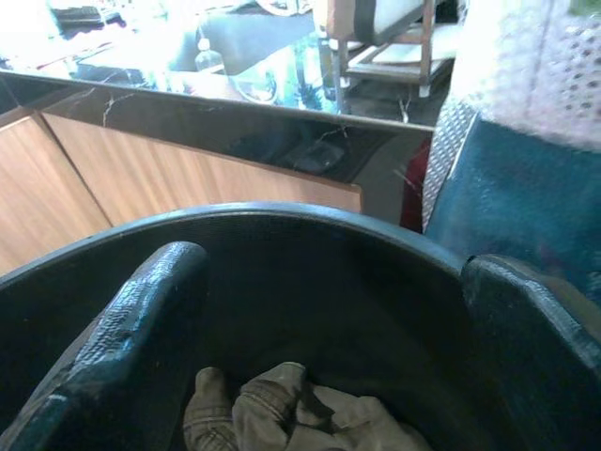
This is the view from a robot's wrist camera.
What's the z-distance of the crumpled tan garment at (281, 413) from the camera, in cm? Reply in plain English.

Looking through the camera, the crumpled tan garment at (281, 413) is about 24.2 centimeters away.

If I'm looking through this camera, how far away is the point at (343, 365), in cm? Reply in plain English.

The range from the camera to the point at (343, 365) is 24.5 centimeters.

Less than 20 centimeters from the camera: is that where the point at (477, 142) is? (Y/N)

N.

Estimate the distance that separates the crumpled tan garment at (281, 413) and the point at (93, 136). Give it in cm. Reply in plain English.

In the real scene, the crumpled tan garment at (281, 413) and the point at (93, 136) are separated by 85.0 centimeters, point to point.

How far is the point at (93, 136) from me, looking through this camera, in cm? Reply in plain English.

The z-distance from the camera to the point at (93, 136) is 87.3 centimeters.

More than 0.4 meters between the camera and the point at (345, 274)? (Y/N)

N.

